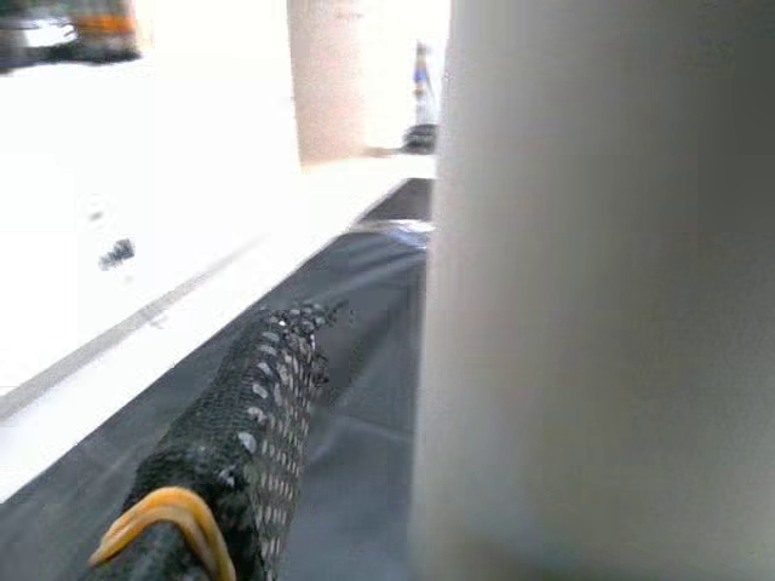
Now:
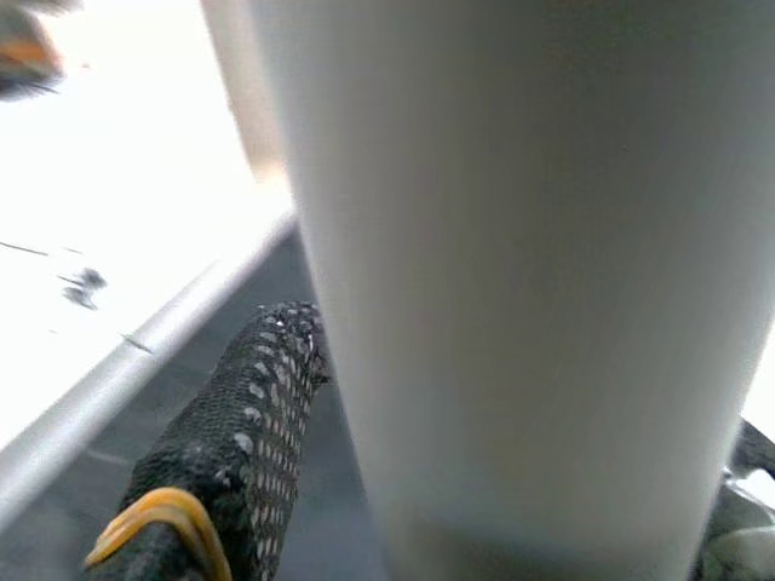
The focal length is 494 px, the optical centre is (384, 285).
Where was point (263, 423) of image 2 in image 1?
on the gripper
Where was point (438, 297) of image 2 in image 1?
out of view
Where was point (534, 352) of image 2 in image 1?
out of view
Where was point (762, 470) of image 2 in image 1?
out of view
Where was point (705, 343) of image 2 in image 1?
out of view
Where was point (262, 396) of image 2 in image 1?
on the gripper
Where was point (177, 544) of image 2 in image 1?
on the gripper
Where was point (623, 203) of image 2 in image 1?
out of view
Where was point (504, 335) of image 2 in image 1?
out of view
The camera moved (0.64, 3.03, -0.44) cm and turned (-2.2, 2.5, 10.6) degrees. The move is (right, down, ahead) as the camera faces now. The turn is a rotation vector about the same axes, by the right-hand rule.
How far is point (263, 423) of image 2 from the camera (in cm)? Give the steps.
Same point in image 1: it moves with the camera, so can't triangulate
Estimated depth ≈ 6.1 cm
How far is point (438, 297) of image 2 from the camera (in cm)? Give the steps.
Same point in image 1: out of view, so can't triangulate
Estimated depth ≈ 4.9 cm
